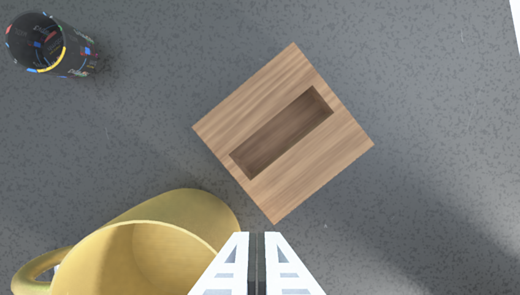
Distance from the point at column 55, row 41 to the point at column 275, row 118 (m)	0.159 meters
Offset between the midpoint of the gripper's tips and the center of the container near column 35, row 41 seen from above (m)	0.157 meters
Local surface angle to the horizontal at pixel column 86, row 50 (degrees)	88 deg
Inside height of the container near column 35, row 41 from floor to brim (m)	0.030 meters
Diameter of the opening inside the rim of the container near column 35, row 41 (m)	0.033 meters
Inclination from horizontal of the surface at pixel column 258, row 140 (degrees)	0 deg
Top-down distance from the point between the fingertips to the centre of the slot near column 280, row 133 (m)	0.035 meters
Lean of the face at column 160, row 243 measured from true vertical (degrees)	90 deg
